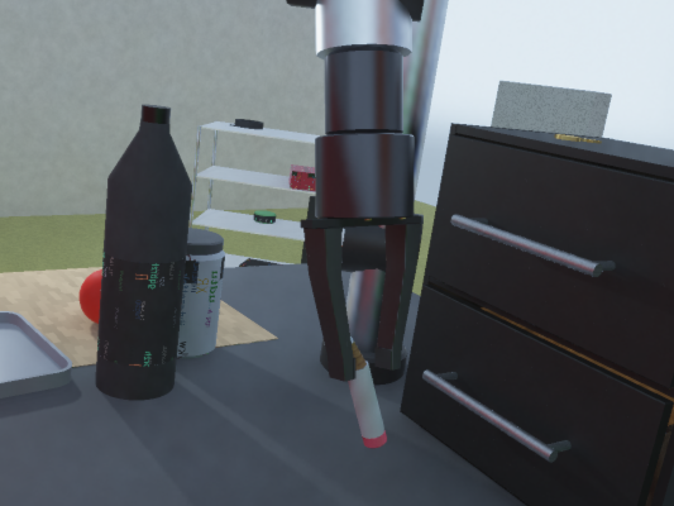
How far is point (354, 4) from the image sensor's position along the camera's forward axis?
46.2cm

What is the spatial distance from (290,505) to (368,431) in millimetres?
166

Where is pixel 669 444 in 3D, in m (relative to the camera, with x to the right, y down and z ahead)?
(0.256, 0.148, 0.572)

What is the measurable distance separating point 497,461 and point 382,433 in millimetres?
236

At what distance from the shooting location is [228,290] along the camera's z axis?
118.4 cm

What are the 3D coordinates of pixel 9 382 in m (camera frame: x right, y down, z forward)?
(-0.338, 0.134, 0.733)

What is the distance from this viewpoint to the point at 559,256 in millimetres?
596

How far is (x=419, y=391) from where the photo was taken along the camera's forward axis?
0.797 meters

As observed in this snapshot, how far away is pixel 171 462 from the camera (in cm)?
66.9

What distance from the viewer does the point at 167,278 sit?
0.754 meters

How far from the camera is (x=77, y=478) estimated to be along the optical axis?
0.621 meters

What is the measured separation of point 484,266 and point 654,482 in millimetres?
236

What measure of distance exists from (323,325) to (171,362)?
35.8 cm

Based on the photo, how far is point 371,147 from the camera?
467 mm

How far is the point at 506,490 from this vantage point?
0.712m

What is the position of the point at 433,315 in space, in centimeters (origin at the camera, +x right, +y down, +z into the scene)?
(10.2, 6.7, 77.6)
